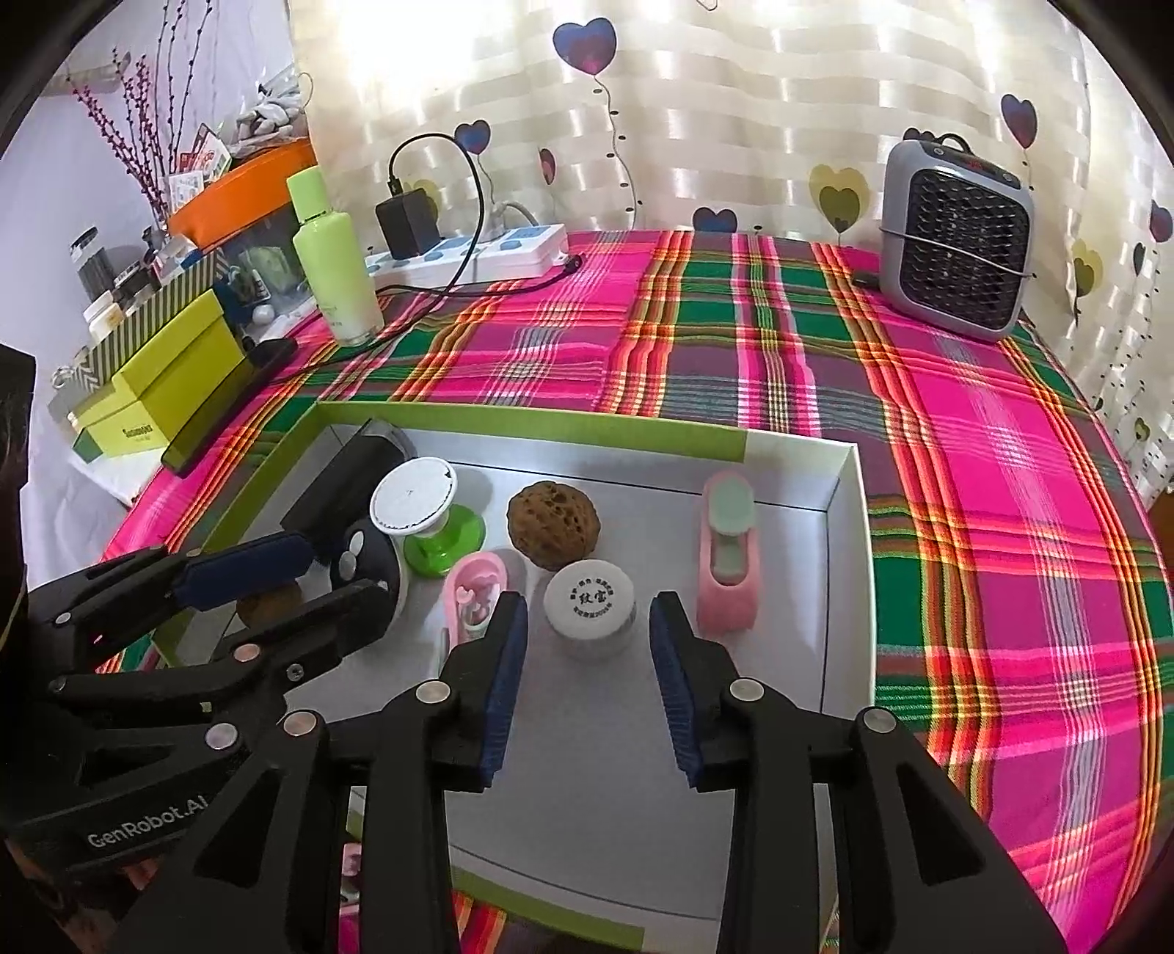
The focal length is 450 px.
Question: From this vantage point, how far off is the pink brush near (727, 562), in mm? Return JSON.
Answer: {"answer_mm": 126}

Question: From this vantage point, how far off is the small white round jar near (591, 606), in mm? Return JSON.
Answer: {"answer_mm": 125}

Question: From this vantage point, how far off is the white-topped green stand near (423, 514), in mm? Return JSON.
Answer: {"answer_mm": 139}

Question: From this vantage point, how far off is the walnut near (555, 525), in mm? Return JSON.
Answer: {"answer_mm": 141}

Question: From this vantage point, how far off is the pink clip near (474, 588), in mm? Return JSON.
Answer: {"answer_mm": 138}

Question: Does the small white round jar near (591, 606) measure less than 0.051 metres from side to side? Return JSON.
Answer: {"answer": true}

